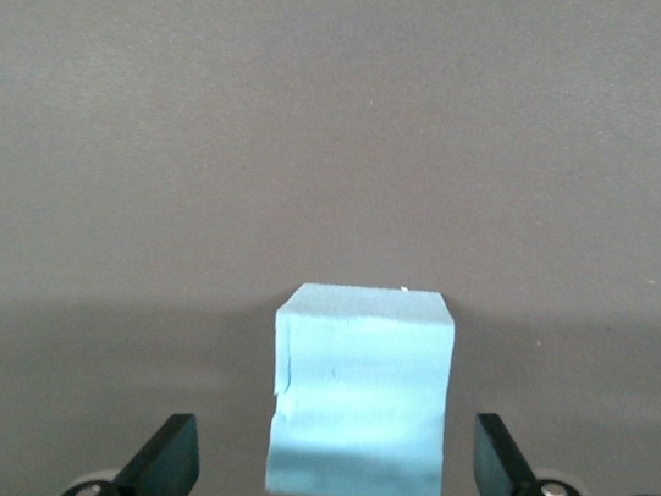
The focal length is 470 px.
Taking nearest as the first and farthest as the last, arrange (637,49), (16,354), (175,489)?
(175,489) → (637,49) → (16,354)

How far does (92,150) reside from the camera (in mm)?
207

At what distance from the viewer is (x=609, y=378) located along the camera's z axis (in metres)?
0.198

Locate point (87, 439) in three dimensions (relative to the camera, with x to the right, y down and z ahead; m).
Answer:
(-0.112, 0.088, 0.220)

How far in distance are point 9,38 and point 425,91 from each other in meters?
0.174

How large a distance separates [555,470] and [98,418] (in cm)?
20.9

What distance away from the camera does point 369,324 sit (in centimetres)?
14.7

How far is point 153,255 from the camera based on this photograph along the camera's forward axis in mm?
210

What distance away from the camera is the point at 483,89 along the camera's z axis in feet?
0.629

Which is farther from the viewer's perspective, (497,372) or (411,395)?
(497,372)

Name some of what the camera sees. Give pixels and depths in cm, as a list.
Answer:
- blue block (361,396): 14.7 cm

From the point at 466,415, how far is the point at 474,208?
9.2 centimetres

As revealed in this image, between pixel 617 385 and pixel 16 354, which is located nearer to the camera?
pixel 617 385

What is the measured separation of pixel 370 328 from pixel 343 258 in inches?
2.36

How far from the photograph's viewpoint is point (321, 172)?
0.657 feet

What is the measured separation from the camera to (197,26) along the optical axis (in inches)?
7.83

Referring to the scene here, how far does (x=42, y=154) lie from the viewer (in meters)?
0.209

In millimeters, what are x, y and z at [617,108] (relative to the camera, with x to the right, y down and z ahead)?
(118, -57, 188)
